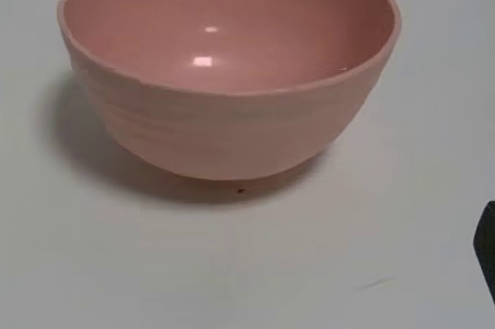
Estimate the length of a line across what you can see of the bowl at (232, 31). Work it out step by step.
Real size ≈ 12.8 cm
Edges: (71, 59), (386, 59)
Size in pixels = 386 − 71 = 315 px
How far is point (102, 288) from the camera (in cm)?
29.3
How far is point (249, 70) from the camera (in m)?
0.387
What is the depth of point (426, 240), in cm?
31.1
